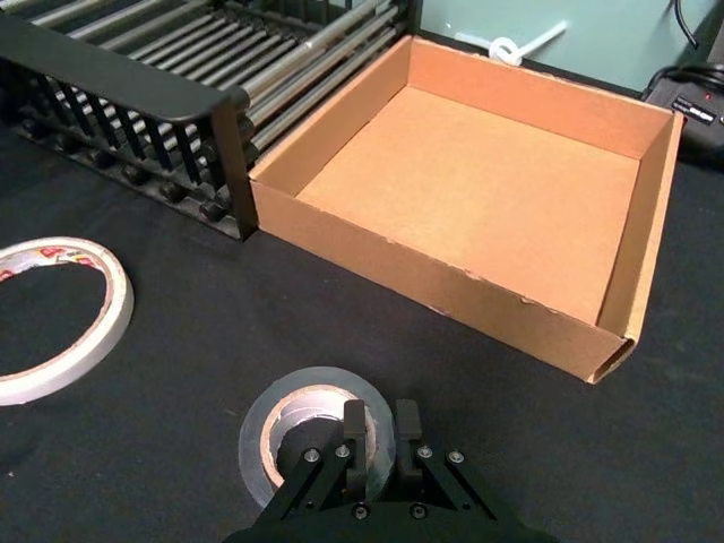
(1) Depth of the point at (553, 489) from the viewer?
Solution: 18.0 cm
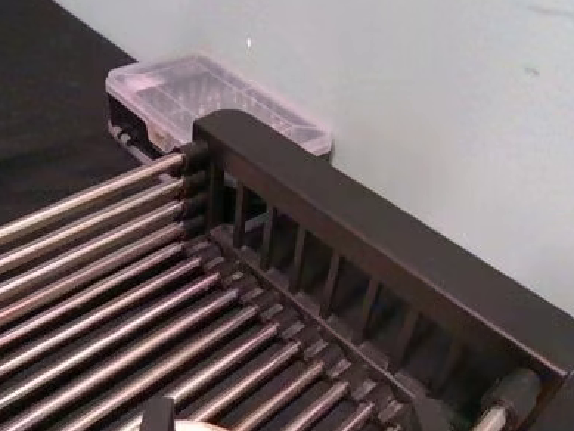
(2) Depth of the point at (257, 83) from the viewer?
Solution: 43.8 cm
